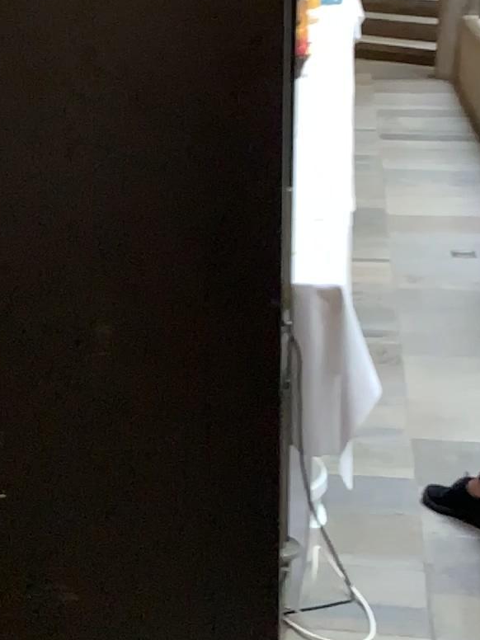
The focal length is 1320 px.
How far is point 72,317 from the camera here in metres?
2.05

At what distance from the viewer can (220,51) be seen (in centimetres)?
191

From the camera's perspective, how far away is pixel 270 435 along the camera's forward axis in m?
2.09

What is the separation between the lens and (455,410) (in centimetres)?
393

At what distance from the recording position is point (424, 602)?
9.64 ft

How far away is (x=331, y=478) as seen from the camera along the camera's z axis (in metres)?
3.37

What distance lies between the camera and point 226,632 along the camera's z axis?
2224 mm

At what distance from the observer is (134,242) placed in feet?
6.58

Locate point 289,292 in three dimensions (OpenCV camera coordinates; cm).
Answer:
(8, -4, 208)

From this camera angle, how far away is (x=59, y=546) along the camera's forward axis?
7.17ft

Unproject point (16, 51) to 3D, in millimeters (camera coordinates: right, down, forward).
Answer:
(-330, -396, 1917)
